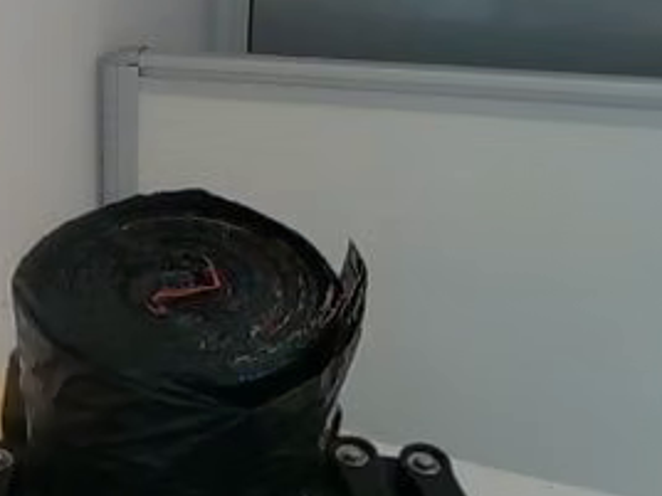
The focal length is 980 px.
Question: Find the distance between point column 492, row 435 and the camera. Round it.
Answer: About 86 cm.

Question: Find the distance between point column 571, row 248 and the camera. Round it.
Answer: About 80 cm.

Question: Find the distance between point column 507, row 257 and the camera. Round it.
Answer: About 81 cm.

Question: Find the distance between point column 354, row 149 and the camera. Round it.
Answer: About 80 cm.

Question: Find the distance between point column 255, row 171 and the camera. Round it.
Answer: About 82 cm.

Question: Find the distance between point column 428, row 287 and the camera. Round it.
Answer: About 83 cm.

